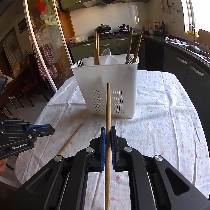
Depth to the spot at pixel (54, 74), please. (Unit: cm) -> roughly 117.0 centimetres
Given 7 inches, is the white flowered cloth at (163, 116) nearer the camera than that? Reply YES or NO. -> NO
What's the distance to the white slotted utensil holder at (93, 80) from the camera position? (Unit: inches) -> roughly 8.2 inches
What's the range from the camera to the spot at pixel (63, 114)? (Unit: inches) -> roughly 13.1 inches
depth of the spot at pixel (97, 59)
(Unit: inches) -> roughly 8.7 inches
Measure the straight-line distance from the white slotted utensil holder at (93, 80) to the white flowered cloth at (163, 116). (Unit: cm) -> roughly 21.4 centimetres
